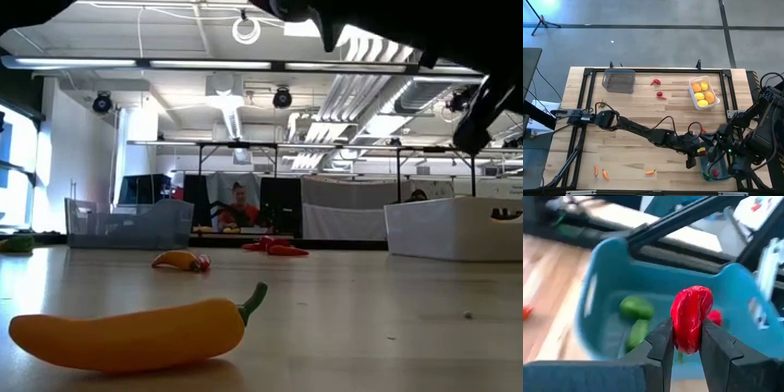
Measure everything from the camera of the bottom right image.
**side-to-side offset of the blue basket seen at (613, 277) from fingertips**
The horizontal offset in the image from the tool tip to the blue basket seen at (613, 277) is 8.2 cm left.

**What distance is the red pepper seen at (690, 318) from the robot's fingertips?**
The Euclidean distance from the gripper fingertips to the red pepper seen at (690, 318) is 2.0 cm.

**Along the tool's pointing axis, how far past the tip is the blue basket seen at (613, 277)?**
Projected onto the approach axis, the distance from the fingertips to the blue basket seen at (613, 277) comes to 11.8 cm.

